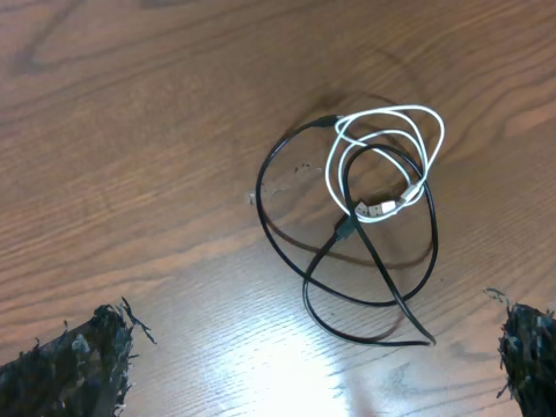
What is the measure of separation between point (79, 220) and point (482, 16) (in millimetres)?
449

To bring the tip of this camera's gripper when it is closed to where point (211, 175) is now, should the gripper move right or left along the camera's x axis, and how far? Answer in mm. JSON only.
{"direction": "left", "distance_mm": 72}

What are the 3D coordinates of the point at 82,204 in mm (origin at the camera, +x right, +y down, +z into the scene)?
(-192, -4, 386)

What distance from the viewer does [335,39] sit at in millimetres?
363

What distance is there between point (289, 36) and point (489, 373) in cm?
40.8

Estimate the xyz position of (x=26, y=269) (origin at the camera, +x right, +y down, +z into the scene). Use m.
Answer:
(-0.251, 0.061, 0.394)

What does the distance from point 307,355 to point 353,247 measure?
0.12 m

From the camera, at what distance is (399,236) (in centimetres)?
37.7

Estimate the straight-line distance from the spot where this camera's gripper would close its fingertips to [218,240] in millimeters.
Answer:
297

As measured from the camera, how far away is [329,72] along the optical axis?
0.37 meters

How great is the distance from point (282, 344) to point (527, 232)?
0.923 ft

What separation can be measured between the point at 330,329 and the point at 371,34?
0.984ft

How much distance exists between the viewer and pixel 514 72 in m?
0.36

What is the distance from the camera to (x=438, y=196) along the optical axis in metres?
0.37

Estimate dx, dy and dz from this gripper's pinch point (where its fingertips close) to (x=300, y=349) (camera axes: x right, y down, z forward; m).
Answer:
(0.017, 0.112, 0.296)

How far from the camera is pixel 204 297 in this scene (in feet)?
1.28

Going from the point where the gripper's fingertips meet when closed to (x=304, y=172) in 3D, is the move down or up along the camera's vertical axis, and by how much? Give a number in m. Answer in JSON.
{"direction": "up", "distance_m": 0.071}

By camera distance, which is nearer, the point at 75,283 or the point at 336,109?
the point at 336,109

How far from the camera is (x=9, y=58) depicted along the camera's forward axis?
1.237 ft

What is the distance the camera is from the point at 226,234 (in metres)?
0.38

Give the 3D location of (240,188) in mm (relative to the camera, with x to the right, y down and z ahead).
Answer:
(-37, -20, 379)

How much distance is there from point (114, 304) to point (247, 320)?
13.6 cm

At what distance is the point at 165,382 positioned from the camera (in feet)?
1.31

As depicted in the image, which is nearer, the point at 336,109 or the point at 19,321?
the point at 336,109
